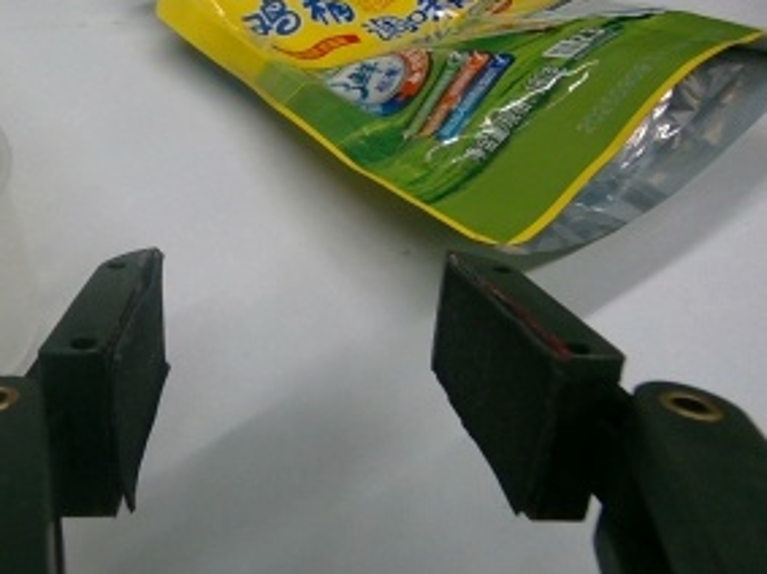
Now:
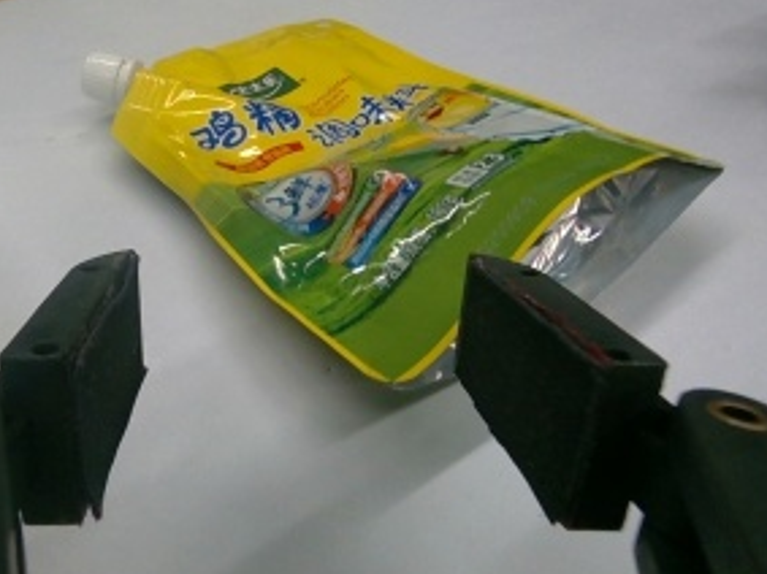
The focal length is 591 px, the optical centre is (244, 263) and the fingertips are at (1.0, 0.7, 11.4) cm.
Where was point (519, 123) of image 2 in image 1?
[607, 5]
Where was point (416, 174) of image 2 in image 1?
[504, 50]
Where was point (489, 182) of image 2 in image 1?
[592, 53]
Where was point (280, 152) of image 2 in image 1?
[336, 43]
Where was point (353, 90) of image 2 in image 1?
out of view
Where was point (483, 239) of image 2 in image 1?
[592, 107]
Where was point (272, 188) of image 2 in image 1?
[334, 74]
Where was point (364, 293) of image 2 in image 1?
[457, 165]
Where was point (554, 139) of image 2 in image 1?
[654, 16]
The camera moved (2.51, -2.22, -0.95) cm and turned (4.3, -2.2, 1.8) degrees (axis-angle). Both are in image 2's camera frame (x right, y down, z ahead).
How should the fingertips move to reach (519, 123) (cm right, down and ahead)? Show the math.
In image 1: (607, 5)
Lens distortion: small
Without the rotation = (607, 5) rotated by (-4.3, 2.2, -1.8) degrees = (620, 39)
Shift in x = 620 - 519 = 101 px
Pixels from centre = 620 - 244 = 376 px
Depth = (focal length * move right - pixels from centre * move ahead) / shift = (591 * 2.51 - 376 * (-0.95)) / 101 = (1483.41 - (-357.2)) / 101 = 1840.61 / 101 = 18.2 cm
Right of the camera = (x - centre x) * depth / focal length = (519 - 244) * 18.2 / 591 = 8.5 cm
Down from the camera = (y - centre y) * depth / focal length = (123 - 263) * 18.2 / 591 = -4.3 cm
From the fingertips = (right, down, depth) - fingertips = (8.5, -4.3, 18.2) - (1.0, 0.7, 11.4) = (7.5, -5.0, 6.8) cm
Would the fingertips close on that exact spot? no
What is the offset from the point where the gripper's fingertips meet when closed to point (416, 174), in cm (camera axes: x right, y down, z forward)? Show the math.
In image 1: (504, 50)
Lens distortion: small
Without the rotation = (504, 50) rotated by (-4.3, 2.2, -1.8) degrees = (519, 87)
Shift in x = 519 - 416 = 103 px
Pixels from centre = 519 - 244 = 275 px
Depth = (focal length * move right - pixels from centre * move ahead) / shift = (591 * 2.51 - 275 * (-0.95)) / 103 = (1483.41 - (-261.25)) / 103 = 1744.66 / 103 = 16.9 cm
Right of the camera = (x - centre x) * depth / focal length = (416 - 244) * 16.9 / 591 = 4.9 cm
Down from the camera = (y - centre y) * depth / focal length = (174 - 263) * 16.9 / 591 = -2.5 cm
From the fingertips = (right, down, depth) - fingertips = (4.9, -2.5, 16.9) - (1.0, 0.7, 11.4) = (3.9, -3.2, 5.5) cm
Would the fingertips close on that exact spot? no
